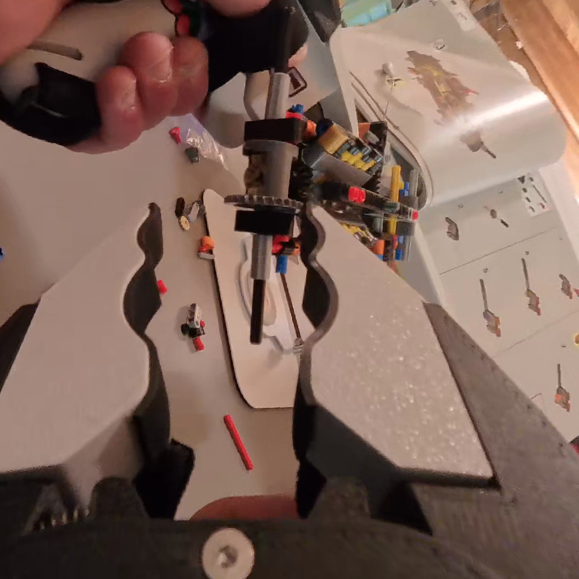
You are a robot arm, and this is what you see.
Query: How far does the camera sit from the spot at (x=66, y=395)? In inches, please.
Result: 2.7
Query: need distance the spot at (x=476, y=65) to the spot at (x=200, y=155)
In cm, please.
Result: 29.8
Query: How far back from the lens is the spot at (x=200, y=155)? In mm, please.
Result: 461
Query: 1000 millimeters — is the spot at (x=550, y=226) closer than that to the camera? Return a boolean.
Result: True
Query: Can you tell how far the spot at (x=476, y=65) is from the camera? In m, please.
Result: 0.462
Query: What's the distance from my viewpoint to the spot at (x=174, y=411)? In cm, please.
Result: 29.1
